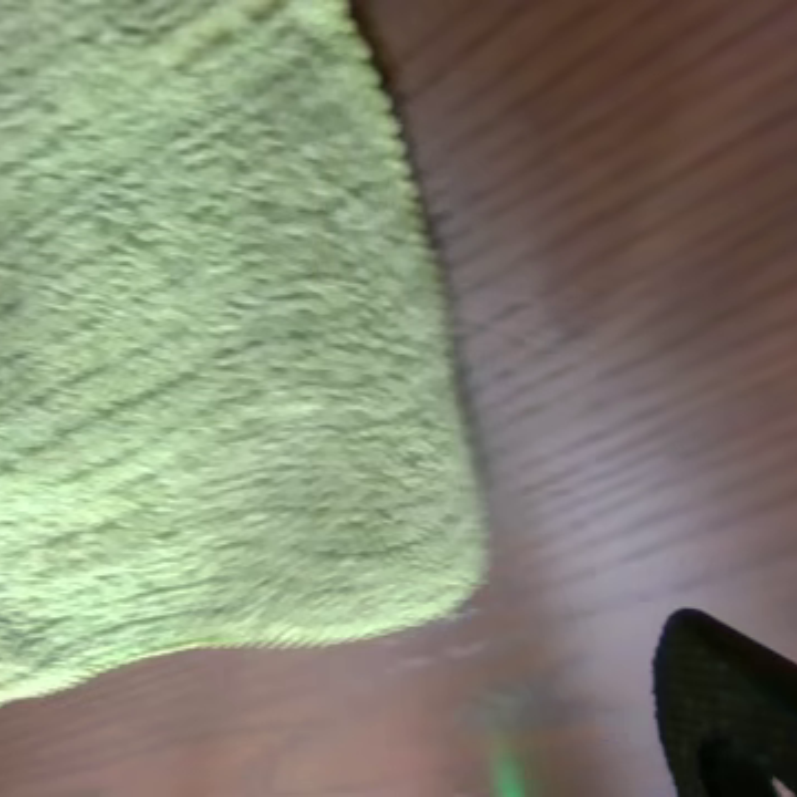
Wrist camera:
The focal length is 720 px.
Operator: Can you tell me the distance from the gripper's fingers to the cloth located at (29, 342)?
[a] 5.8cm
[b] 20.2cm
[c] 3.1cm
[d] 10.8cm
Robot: a
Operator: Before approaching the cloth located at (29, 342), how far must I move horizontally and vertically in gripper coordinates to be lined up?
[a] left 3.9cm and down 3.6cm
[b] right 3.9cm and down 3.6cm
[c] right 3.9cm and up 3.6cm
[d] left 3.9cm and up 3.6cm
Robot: d
